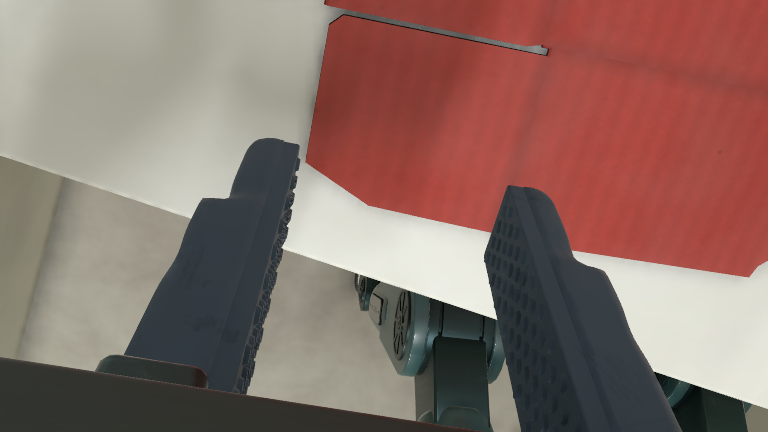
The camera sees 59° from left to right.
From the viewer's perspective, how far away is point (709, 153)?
0.250 meters

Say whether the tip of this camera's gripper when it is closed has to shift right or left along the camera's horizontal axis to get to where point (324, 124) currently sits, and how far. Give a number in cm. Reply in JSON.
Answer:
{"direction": "left", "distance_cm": 2.3}

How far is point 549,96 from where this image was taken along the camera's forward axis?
23.5 centimetres

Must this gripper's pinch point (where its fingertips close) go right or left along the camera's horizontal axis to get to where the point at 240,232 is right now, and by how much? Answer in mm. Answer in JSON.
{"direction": "left", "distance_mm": 26}

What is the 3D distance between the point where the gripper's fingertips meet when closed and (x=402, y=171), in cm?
9.0

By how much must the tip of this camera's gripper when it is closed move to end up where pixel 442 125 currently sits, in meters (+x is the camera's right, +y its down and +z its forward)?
(0.018, -0.028, 0.084)

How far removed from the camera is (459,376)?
619mm

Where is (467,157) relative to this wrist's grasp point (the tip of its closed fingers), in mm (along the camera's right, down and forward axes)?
(27, -18, 89)

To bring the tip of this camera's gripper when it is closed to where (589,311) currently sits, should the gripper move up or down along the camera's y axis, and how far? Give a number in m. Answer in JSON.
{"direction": "down", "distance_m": 0.019}

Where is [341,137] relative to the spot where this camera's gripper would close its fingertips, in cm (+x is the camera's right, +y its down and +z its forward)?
(-1.7, -2.4, 8.2)

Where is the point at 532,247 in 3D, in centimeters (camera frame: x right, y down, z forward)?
(2.8, 0.6, 12.7)

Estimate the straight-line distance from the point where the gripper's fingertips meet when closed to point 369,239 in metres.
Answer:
0.104

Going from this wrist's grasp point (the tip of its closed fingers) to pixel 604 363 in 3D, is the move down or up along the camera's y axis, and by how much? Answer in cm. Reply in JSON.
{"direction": "down", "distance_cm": 2.5}

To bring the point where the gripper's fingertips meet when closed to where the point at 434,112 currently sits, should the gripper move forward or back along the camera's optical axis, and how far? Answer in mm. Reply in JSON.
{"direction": "forward", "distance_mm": 81}

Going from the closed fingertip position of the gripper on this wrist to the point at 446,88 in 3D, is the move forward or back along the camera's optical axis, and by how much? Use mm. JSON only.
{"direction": "forward", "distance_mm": 78}

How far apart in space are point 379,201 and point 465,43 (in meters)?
0.063

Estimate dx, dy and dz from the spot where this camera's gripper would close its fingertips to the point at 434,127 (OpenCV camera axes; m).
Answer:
(0.015, -0.028, 0.084)

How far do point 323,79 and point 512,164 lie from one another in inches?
2.93

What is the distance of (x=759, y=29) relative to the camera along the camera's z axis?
23.2 centimetres

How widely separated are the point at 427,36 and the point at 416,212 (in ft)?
0.208
